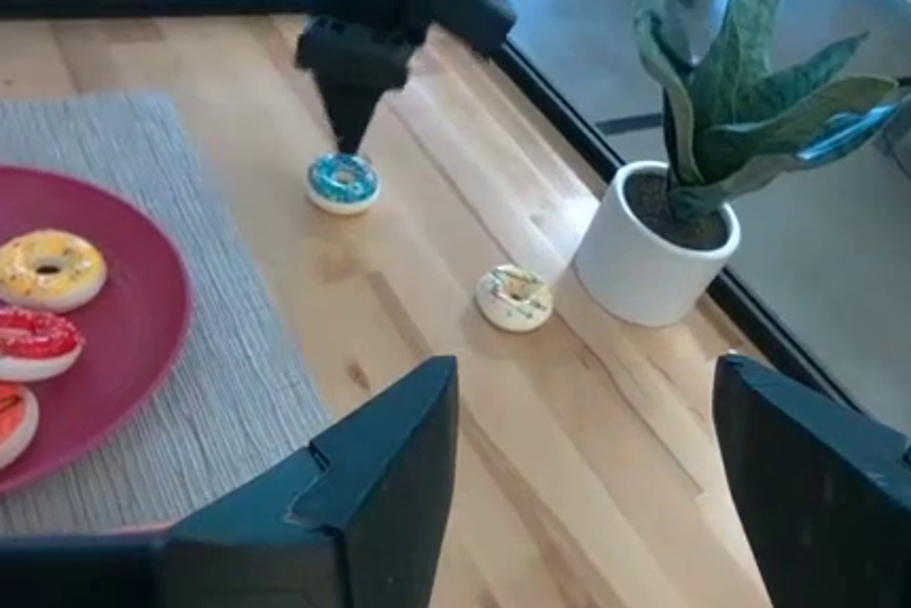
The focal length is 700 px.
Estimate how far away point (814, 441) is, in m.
0.08
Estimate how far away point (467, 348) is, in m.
0.42
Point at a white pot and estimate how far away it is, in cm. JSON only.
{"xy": [647, 278], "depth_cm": 45.4}
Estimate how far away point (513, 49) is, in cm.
67.4
